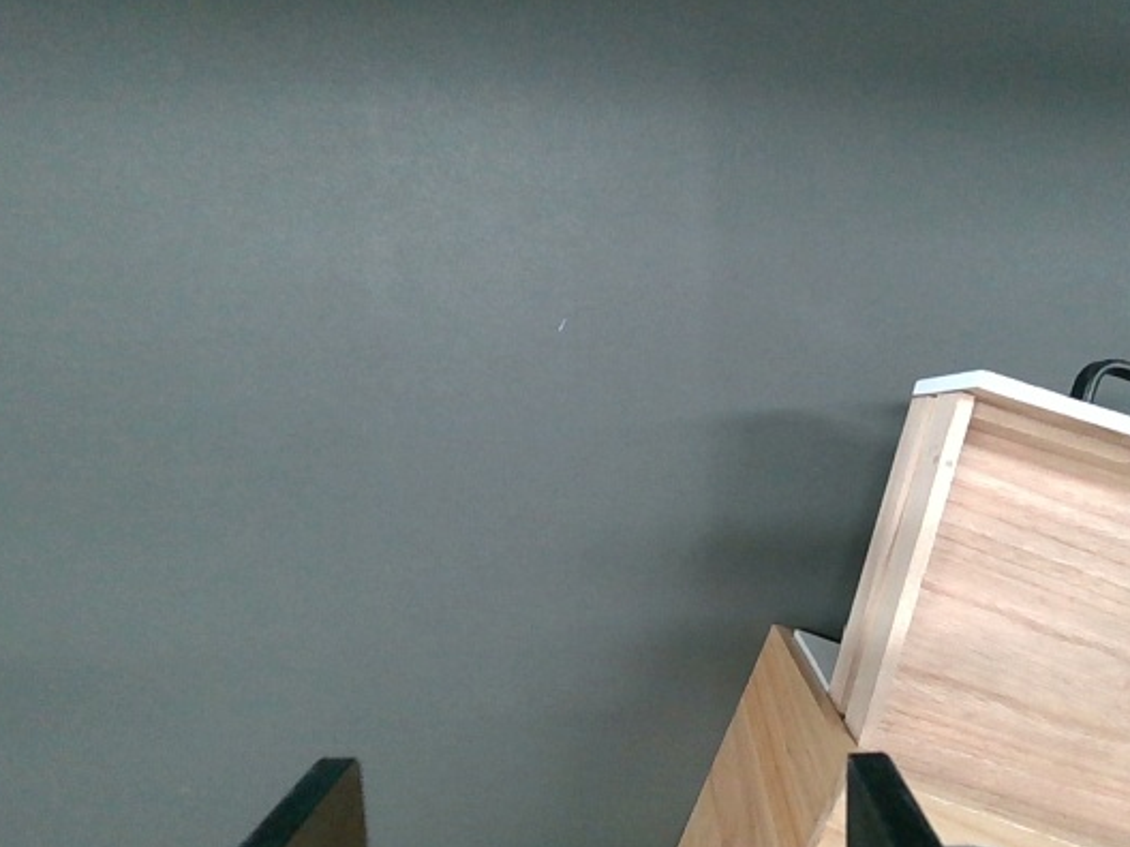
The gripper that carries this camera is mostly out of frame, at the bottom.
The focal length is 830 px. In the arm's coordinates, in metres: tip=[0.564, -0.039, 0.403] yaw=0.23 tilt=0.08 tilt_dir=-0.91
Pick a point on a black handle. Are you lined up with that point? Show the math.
Black handle: pixel (1109, 368)
Where the gripper would land: (627, 494)
Gap right in the image ≈ 0.263 m
Gap up in the image ≈ 0.080 m
Image right, in the arm's axes = (cos(yaw), sin(yaw)) = (cos(0.23), sin(0.23)) = (0.974, 0.228)
Image up, in the arm's axes = (-sin(yaw), cos(yaw)) = (-0.228, 0.974)
Move = gap right × image right + gap up × image up = 0.263 × (0.974, 0.228) + 0.080 × (-0.228, 0.974) = (0.238, 0.138) m
New position = tip + move = (0.564, -0.039) + (0.238, 0.138) = (0.802, 0.099) m
Distance to move = √(0.238² + 0.138²) = 0.275 m
Lined up (within 0.02 m)? 0.275 ≥ 0.02, so no
